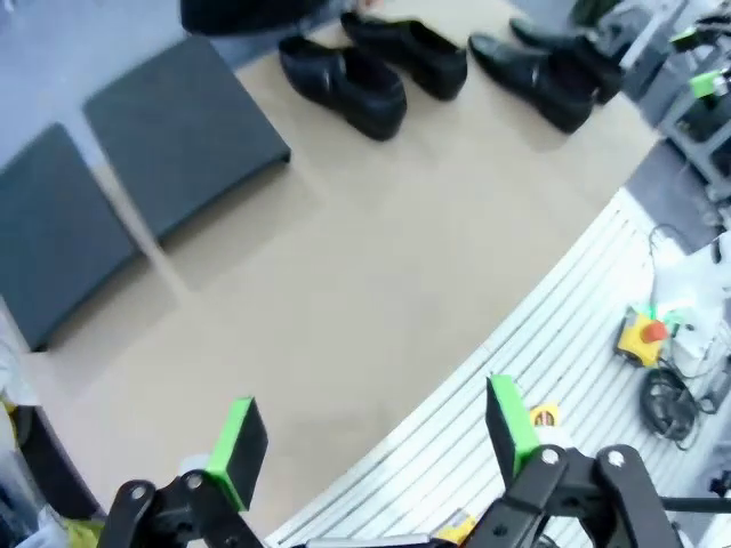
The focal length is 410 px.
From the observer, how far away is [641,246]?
0.774 metres

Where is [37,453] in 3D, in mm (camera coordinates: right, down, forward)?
(-943, 495, 842)

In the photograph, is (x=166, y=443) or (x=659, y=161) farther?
(x=659, y=161)

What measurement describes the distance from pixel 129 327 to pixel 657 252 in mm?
1011

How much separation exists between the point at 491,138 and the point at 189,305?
53.3 centimetres

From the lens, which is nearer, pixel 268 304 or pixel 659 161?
pixel 268 304

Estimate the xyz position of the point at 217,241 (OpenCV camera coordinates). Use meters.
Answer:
(-0.203, -0.054, 0.541)

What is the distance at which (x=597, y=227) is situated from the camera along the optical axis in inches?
30.47

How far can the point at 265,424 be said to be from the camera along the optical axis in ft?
1.568

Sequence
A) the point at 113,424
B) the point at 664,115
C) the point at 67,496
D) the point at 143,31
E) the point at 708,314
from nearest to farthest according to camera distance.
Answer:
the point at 113,424
the point at 708,314
the point at 67,496
the point at 143,31
the point at 664,115

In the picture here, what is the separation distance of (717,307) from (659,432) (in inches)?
10.66

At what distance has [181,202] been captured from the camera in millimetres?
481

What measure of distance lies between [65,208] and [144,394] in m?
0.264

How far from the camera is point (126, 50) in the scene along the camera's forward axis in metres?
1.751

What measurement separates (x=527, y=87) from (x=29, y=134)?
227.5cm

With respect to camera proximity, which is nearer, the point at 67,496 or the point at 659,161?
the point at 67,496

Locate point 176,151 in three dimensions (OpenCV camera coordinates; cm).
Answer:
(-24.7, -16.9, 48.5)

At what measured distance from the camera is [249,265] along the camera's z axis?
0.537m

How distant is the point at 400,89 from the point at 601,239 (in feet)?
1.723

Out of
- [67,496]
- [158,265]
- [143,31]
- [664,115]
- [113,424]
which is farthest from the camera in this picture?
[664,115]

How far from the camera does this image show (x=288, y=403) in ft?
1.602

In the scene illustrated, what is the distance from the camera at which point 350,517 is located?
0.573 metres

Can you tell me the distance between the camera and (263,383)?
49.3cm
